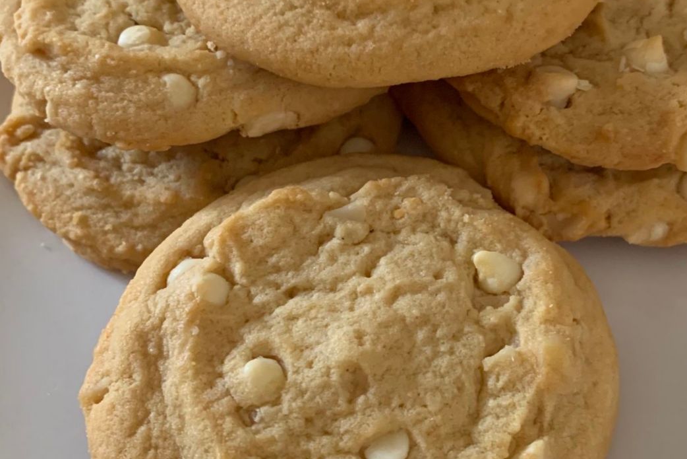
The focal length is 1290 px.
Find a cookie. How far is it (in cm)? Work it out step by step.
Location: (351, 396)
Opposite edges: (89, 434), (612, 357)
Apparent size = √((612 − 89)² + (434 − 357)²) = 529 px
True size ≈ 8.0 cm
Distance from the camera = focal length × true size ÷ apparent size = 1290 × 8.0 ÷ 529 = 19.5 cm
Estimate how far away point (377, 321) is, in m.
0.20
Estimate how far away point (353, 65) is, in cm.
20.0
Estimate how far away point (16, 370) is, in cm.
21.5
